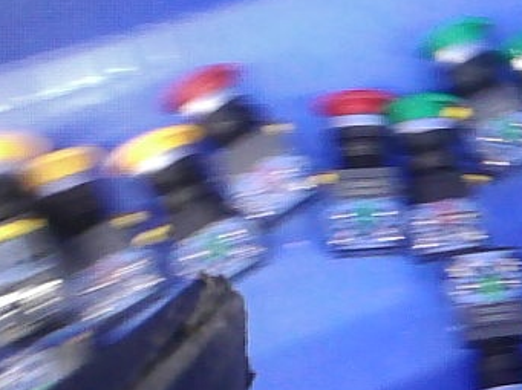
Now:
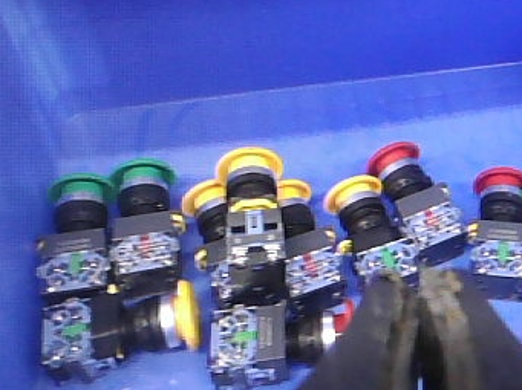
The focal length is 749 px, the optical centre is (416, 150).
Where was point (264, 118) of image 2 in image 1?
[5, 31]
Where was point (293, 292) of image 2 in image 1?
[87, 320]
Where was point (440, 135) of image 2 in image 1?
[264, 26]
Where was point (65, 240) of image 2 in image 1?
out of view
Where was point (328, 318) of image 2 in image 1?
hidden
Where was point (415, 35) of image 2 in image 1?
out of view
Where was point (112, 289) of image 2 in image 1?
out of view
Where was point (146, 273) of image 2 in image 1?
out of view
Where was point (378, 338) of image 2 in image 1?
on the gripper
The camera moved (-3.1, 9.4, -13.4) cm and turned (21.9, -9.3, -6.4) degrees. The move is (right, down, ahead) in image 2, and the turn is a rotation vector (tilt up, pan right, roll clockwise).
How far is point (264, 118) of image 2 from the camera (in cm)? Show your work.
In image 1: (5, 31)
Lens distortion: small
Corrected for the turn = (5, 31) rotated by (-21.9, 9.3, 6.4) degrees = (150, 283)
Disparity in y = 283 - 118 = 165 px
Pixels from centre = 283 - 150 = 133 px
Depth = (focal length * move down - pixels from centre * move ahead) / disparity = (749 * 9.4 - 133 * (-13.4)) / 165 = (7040.6 - (-1782.2)) / 165 = 8822.8 / 165 = 53.5 cm
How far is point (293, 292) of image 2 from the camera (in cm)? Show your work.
In image 1: (87, 320)
Lens distortion: small
Corrected for the turn = (87, 320) rotated by (-21.9, 9.3, 6.4) degrees = (148, 606)
Disparity in y = 606 - 292 = 314 px
Pixels from centre = 606 - 150 = 456 px
Depth = (focal length * move down - pixels from centre * move ahead) / disparity = (749 * 9.4 - 456 * (-13.4)) / 314 = (7040.6 - (-6110.4)) / 314 = 13151 / 314 = 41.9 cm
